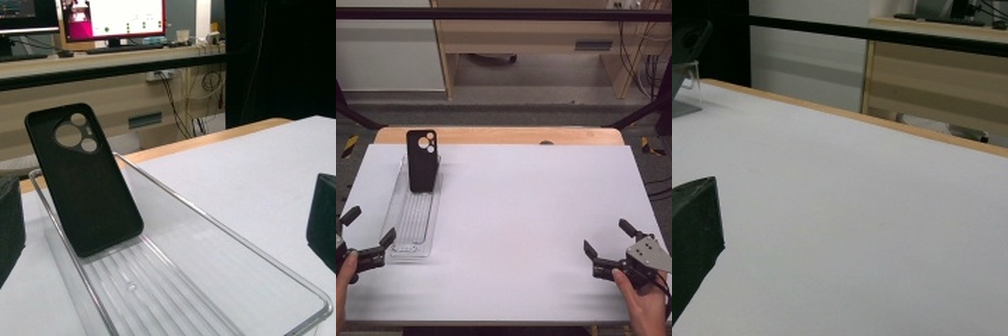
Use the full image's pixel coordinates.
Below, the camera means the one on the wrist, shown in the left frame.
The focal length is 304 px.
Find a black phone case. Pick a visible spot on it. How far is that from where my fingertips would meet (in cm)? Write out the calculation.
Where the fingertips would meet: pixel (160, 185), depth ≈ 11.2 cm
Black phone case: pixel (84, 179), depth ≈ 31.9 cm
Forward = object depth - fingertip depth = 31.9 - 11.2 = 20.7 cm
Right of the fingertips ≈ -6.0 cm
Down from the fingertips ≈ 0.7 cm
Distance = sqrt(forward^2 + right^2 + down^2) = sqrt(20.7^2 + (-6.0)^2 + 0.7^2) = 21.6 cm
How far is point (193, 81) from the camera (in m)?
1.760
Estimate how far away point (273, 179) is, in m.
0.417
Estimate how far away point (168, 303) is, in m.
0.238
